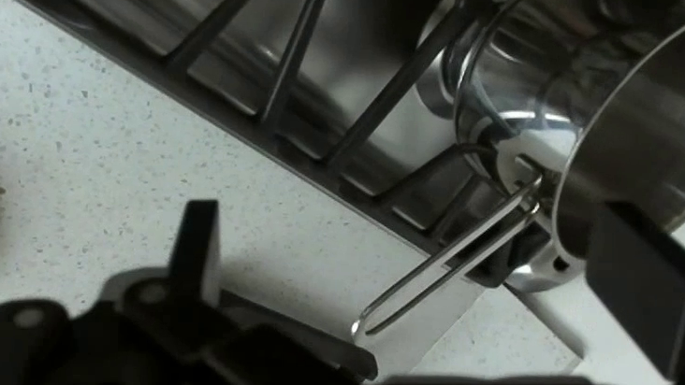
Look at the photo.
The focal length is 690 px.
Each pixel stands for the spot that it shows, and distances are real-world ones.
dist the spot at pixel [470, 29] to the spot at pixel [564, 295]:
28cm
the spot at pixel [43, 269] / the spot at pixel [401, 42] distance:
27cm
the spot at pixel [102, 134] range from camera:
38cm
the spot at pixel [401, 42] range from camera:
47cm
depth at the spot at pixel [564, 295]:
64cm
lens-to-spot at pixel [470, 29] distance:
49cm
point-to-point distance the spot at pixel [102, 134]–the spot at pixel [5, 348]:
30cm
